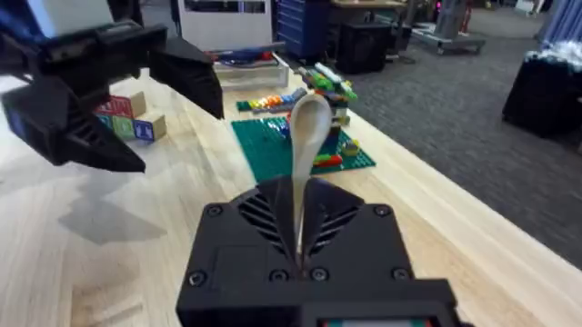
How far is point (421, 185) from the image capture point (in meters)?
0.402

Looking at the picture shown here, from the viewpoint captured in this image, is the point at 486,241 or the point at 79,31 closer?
the point at 79,31

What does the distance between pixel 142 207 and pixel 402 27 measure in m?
4.365

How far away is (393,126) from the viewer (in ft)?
8.404

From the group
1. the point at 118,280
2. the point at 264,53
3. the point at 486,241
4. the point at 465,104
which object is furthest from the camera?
the point at 465,104

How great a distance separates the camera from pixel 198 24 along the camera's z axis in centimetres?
65.1

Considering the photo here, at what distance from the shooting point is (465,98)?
10.484ft

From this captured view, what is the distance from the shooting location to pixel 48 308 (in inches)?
9.33

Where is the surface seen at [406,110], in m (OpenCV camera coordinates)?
(0.957, -0.415, 2.846)

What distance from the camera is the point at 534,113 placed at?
255.0 centimetres

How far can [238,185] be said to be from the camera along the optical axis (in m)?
0.377

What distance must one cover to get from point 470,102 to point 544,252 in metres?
3.181

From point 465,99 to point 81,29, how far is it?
11.265 feet

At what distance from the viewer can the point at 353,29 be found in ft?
11.101

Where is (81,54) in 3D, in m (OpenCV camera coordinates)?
(-0.185, -0.090, 0.287)

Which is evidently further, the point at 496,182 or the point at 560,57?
the point at 560,57

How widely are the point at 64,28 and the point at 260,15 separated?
47.3 cm
